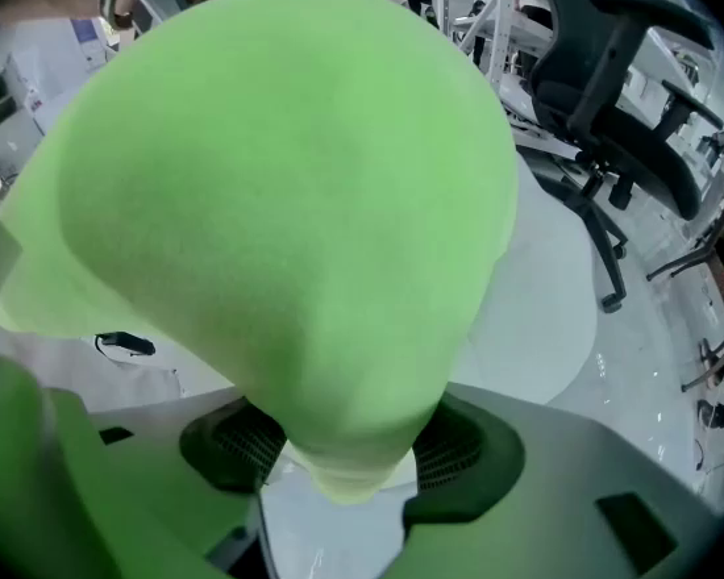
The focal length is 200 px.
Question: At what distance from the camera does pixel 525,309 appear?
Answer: Approximately 18.7 centimetres.

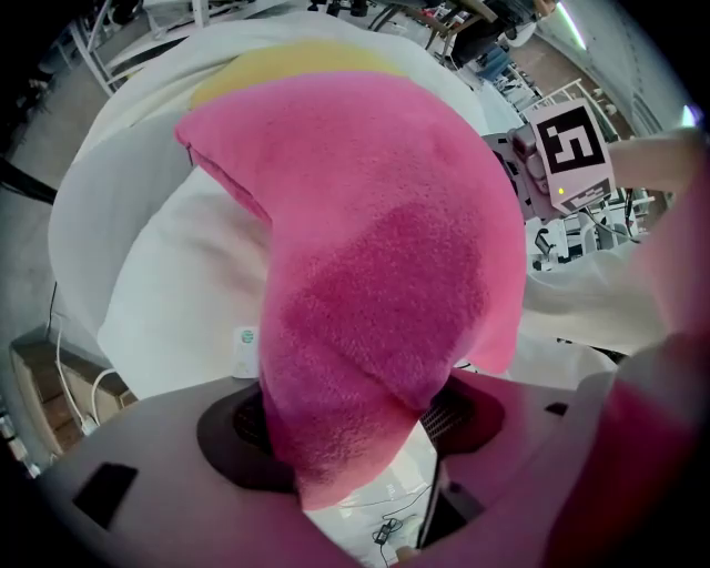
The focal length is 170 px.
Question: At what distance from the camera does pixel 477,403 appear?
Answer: Approximately 4.1 centimetres.

